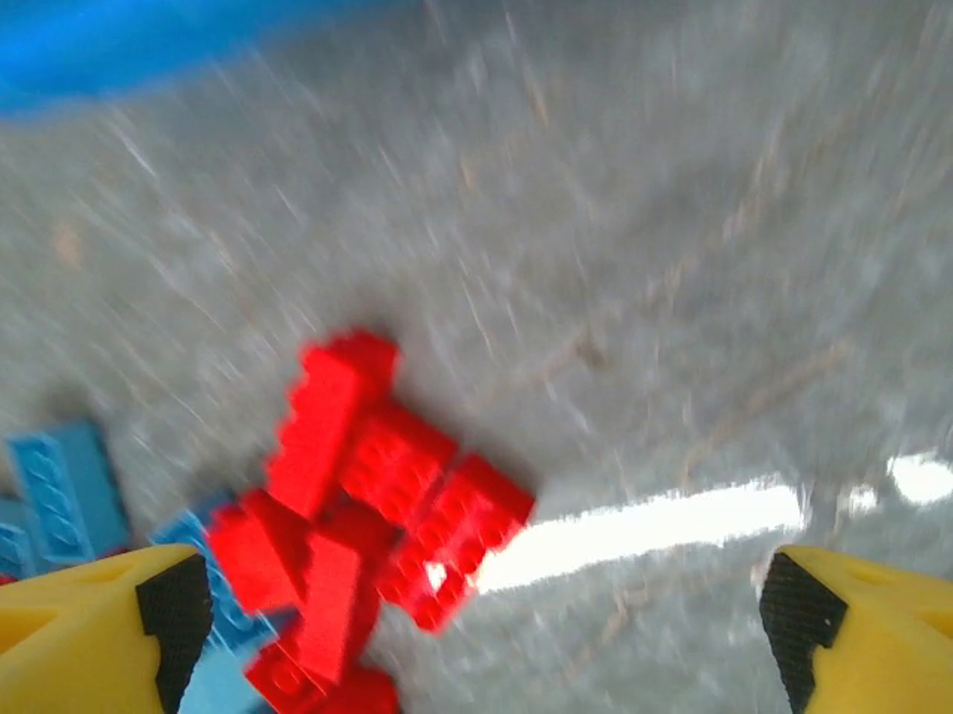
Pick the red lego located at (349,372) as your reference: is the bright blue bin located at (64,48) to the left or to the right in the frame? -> Left.
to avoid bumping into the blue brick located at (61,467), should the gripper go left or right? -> Right.
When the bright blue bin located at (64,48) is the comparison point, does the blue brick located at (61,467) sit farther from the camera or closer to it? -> Farther.
